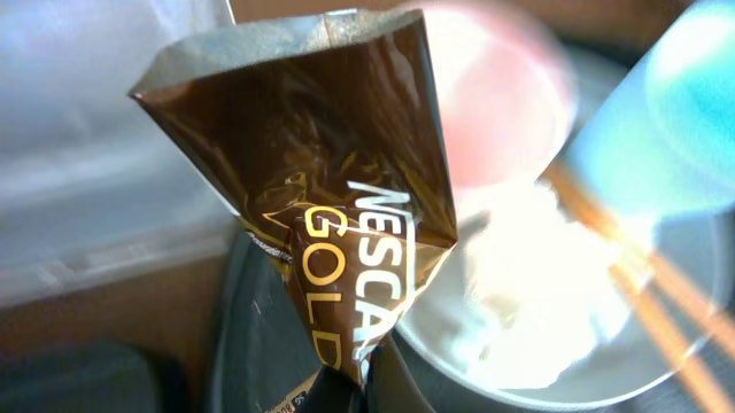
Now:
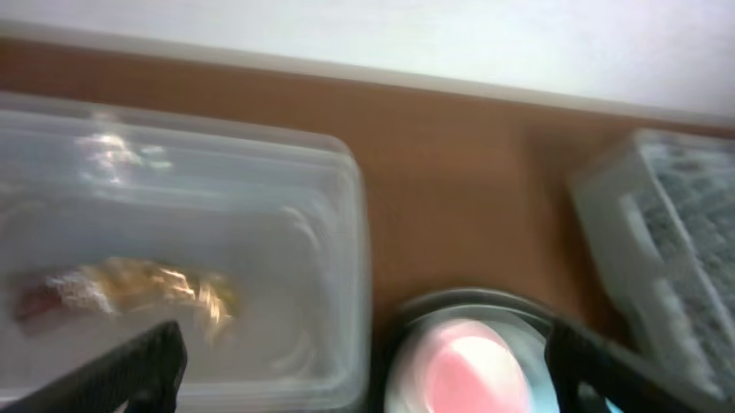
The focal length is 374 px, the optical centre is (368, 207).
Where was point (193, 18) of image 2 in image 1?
out of view
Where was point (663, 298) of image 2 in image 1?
out of view
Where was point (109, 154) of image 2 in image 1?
out of view
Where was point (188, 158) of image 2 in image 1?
out of view
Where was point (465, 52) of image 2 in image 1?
out of view
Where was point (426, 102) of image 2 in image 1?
out of view
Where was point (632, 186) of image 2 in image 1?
out of view
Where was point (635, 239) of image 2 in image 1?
out of view
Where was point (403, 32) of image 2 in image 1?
out of view
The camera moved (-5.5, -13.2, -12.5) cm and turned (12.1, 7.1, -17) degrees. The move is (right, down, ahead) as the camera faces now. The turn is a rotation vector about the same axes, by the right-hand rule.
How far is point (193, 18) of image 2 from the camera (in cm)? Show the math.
Match in image 1: out of view, so can't triangulate
Depth by eye ≈ 40.7 cm
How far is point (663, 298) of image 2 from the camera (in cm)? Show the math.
Match in image 1: out of view, so can't triangulate
Depth by eye ≈ 37.4 cm
